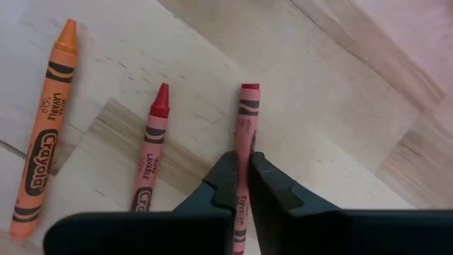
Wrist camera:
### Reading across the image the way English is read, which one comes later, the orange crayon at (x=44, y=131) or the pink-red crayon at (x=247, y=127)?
the pink-red crayon

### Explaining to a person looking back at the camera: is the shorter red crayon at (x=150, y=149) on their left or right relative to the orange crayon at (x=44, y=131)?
left

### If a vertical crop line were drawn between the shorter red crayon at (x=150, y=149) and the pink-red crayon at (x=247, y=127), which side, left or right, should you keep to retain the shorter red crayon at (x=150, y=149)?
left

